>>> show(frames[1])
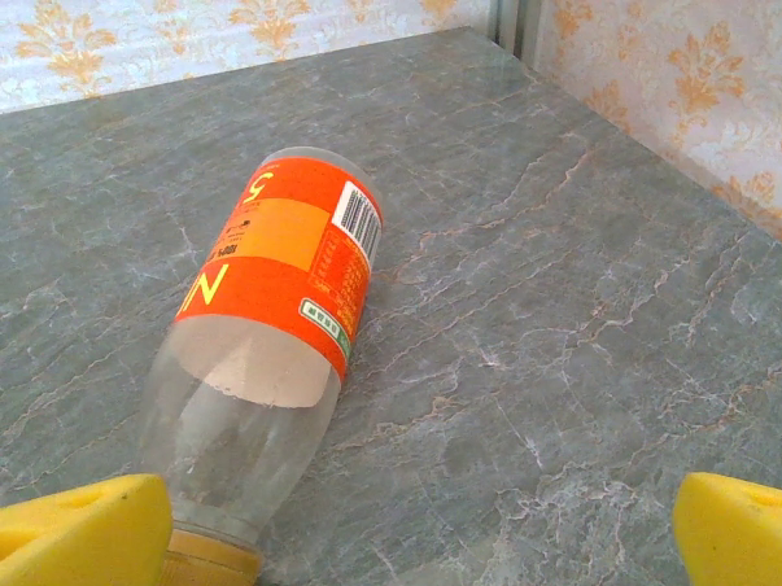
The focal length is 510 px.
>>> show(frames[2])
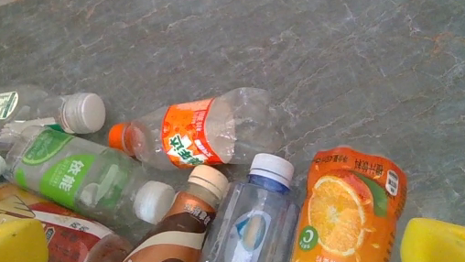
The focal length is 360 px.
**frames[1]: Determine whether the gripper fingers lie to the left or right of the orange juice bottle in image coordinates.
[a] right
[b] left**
a

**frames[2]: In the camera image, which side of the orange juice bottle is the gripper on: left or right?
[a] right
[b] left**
b

